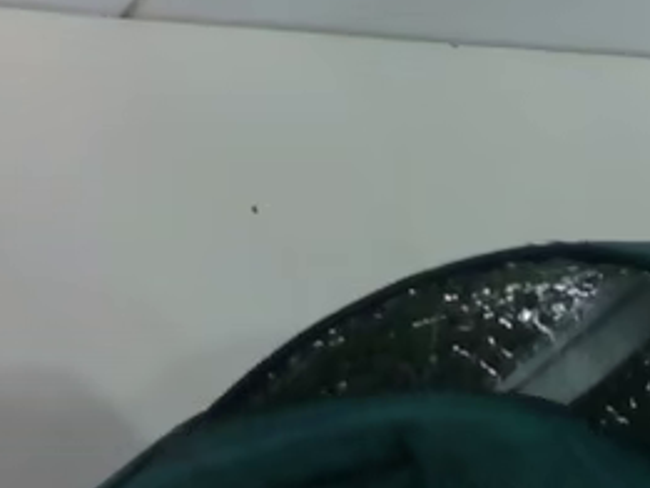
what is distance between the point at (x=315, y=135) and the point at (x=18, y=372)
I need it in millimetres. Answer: ~146 mm
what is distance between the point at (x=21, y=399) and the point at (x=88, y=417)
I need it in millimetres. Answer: ~18 mm
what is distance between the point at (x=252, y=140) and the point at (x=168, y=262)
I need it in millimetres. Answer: ~62 mm
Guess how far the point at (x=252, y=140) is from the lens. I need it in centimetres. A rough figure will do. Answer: ~46 cm
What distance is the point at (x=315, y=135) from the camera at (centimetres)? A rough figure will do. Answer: ~48 cm
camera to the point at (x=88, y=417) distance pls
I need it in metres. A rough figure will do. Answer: ~0.38 m
